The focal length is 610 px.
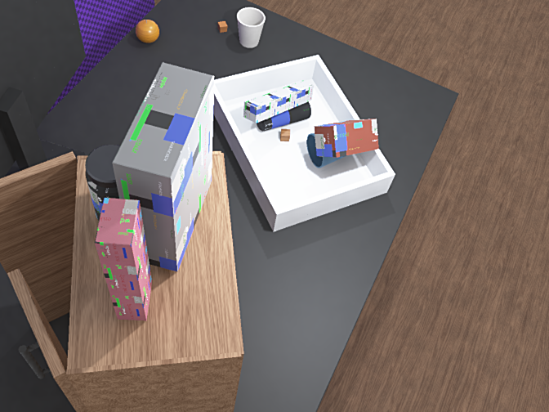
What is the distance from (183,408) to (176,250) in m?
0.291

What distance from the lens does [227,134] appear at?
146.7 cm

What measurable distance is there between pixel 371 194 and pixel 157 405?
0.740 meters

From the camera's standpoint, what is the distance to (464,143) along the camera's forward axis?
2720 mm

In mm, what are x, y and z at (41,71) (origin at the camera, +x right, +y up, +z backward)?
(-462, 267, -1244)

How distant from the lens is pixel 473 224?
2.488m

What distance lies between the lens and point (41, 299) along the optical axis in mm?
1122

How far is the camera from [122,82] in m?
1.551

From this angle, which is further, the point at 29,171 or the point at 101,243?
the point at 29,171

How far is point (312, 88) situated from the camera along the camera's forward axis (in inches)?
58.62

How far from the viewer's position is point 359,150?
4.459 ft

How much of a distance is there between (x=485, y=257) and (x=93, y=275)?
1.951 m

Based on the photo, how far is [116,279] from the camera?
662mm

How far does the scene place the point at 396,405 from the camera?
2.059m

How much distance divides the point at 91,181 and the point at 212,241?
176mm

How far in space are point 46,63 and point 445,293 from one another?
5.409 ft

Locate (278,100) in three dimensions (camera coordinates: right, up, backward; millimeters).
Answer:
(11, 242, -1411)

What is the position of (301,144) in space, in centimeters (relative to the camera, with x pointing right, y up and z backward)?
(6.8, 15.2, -150.1)

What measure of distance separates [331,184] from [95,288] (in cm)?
77.6
